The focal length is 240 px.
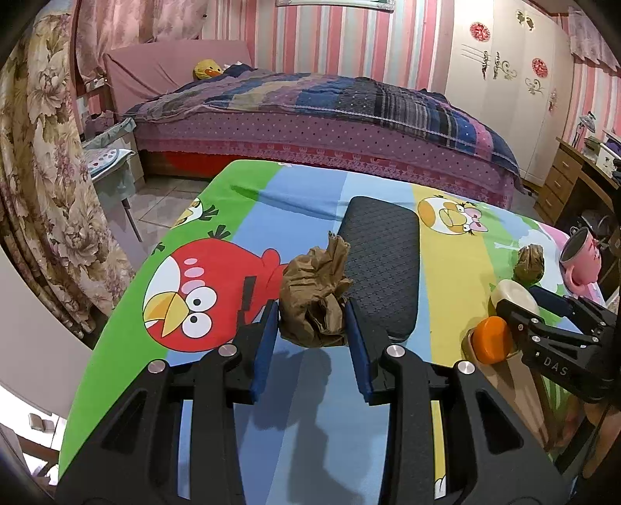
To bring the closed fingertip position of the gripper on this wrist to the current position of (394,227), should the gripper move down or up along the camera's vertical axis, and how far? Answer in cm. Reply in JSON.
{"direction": "up", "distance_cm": 5.5}

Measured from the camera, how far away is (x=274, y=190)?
0.29 metres

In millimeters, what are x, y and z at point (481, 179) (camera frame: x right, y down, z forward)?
(729, -289, 803)

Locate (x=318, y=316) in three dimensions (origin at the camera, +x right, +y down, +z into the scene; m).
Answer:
(0.004, 0.033, 0.113)

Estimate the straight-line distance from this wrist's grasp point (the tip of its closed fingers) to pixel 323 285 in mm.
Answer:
22

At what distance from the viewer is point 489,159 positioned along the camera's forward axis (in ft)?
2.42

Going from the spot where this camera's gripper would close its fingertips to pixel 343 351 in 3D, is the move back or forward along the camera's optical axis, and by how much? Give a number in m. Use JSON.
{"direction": "forward", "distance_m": 0.024}

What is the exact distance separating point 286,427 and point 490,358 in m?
0.15

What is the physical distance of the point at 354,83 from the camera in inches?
51.30

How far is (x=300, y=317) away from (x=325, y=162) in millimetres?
954

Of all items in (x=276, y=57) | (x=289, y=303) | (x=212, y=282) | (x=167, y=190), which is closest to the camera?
(x=289, y=303)

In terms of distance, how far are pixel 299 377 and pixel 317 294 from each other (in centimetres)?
6.9

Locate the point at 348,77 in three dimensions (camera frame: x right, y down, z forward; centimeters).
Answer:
(39.8, -175.5, 201.9)

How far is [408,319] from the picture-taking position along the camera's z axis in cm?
16.0

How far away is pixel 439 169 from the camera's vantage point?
0.85 m

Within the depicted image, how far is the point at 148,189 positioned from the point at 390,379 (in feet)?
5.37

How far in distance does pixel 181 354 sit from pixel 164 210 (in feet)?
3.92

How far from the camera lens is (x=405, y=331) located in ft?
0.51

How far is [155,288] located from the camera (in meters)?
0.18

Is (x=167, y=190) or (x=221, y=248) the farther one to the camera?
(x=167, y=190)

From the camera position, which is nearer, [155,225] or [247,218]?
[247,218]

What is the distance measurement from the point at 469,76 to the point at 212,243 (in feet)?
8.13

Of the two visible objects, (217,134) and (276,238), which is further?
(217,134)

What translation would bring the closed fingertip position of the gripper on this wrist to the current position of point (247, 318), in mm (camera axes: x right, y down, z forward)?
(-47, 18, 39)

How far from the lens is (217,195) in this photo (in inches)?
11.15

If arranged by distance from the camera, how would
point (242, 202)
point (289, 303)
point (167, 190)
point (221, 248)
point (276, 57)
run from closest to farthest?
point (289, 303) → point (221, 248) → point (242, 202) → point (167, 190) → point (276, 57)

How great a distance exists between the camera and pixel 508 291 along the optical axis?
166 mm
